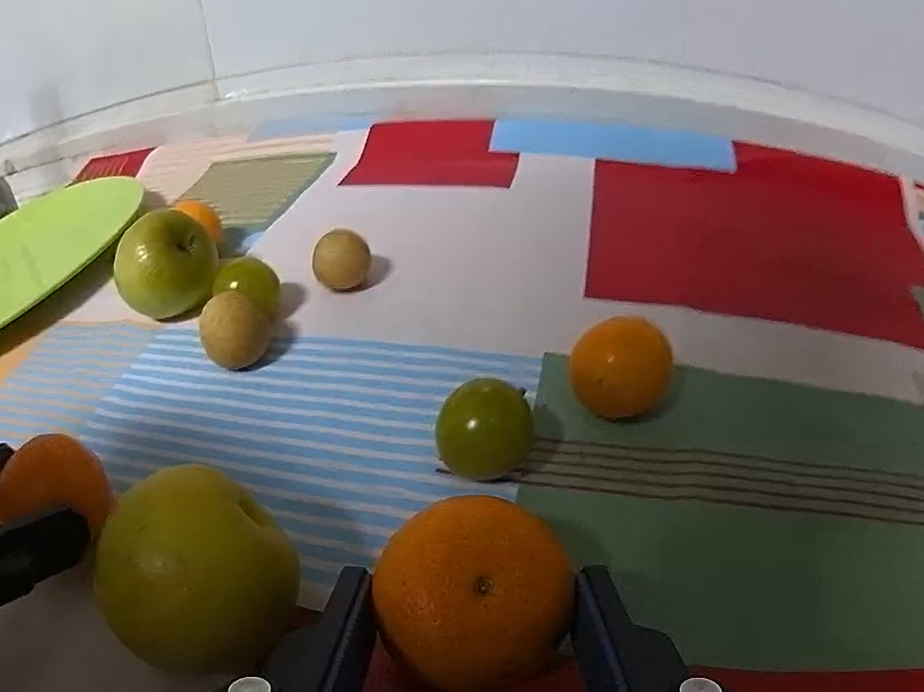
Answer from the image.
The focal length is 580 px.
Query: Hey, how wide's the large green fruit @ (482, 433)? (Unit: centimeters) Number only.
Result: 2.7
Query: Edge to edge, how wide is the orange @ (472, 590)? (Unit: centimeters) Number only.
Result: 3.8
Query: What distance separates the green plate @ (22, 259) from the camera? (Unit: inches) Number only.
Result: 12.0
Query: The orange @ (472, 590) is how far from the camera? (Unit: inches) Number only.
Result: 4.0
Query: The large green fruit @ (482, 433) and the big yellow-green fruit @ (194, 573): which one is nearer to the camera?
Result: big yellow-green fruit
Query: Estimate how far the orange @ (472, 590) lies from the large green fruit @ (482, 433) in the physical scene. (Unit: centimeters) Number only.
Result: 6.0
